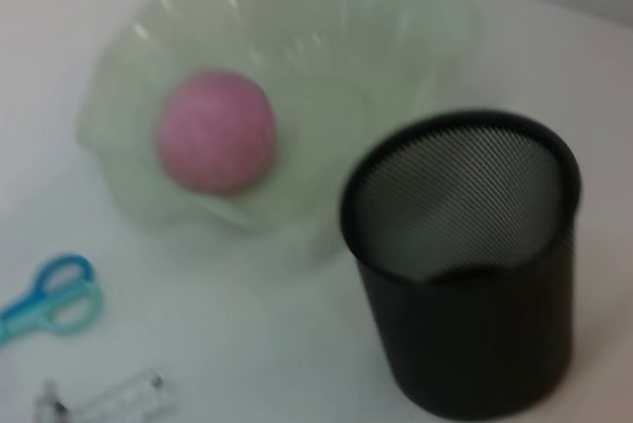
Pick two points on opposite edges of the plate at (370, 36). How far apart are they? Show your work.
Actual size: about 19.0 cm
Edge pixels: (80, 109), (433, 109)
Apparent size = 433 - 80 = 353 px
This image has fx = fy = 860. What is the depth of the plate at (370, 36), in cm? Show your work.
Depth = focal length * actual size / apparent size = 860 * 19.0 / 353 = 46.3 cm
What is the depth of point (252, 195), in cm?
46.9
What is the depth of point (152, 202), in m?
0.43
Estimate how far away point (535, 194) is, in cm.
31.1
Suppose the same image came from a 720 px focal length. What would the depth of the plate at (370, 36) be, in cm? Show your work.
Depth = focal length * actual size / apparent size = 720 * 19.0 / 353 = 38.8 cm
